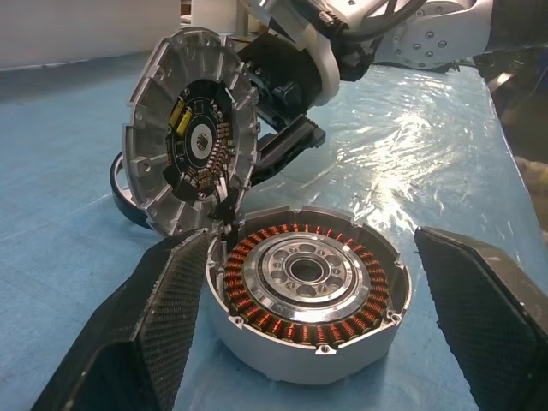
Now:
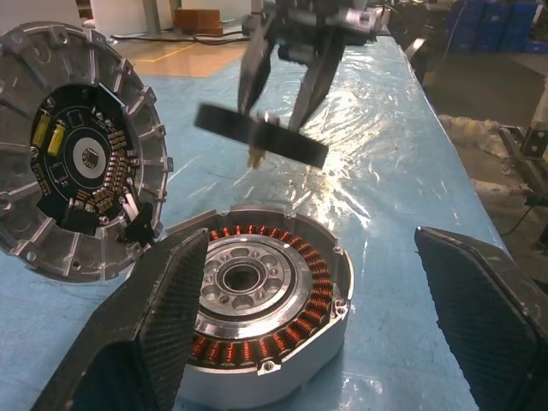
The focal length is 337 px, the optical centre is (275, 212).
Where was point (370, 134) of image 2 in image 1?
[439, 164]
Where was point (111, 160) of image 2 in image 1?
[216, 146]
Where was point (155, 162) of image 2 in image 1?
[247, 154]
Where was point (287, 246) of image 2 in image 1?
[350, 251]
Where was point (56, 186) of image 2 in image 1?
[176, 160]
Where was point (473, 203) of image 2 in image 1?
[540, 250]
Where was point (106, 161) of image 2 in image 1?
[212, 146]
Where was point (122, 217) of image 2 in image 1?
[214, 196]
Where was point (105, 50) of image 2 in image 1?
[231, 54]
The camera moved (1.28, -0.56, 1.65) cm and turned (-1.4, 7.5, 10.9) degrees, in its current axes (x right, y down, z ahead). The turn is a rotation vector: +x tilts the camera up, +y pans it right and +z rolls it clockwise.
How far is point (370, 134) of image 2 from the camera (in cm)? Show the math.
Same point in image 1: (439, 164)
Lens distortion: small
Without the rotation = (439, 164) rotated by (1.4, -7.5, -10.9) degrees = (376, 133)
Parallax in x = 376 − 370 = 6 px, too small to triangulate
Estimated depth ≈ 35.0 cm
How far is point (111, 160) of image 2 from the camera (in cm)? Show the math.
Same point in image 1: (216, 146)
Lens distortion: small
Without the rotation = (216, 146) rotated by (1.4, -7.5, -10.9) degrees = (156, 152)
Parallax in x = 156 − 111 = 45 px
Pixels from centre = 156 − 275 = -119 px
Depth = (focal length × move right − pixels from centre × move ahead) / parallax = (337 × 1.28 − (-119) × 1.65) / 45 = (431.36 − (-196.35)) / 45 = 627.71 / 45 = 13.9 cm
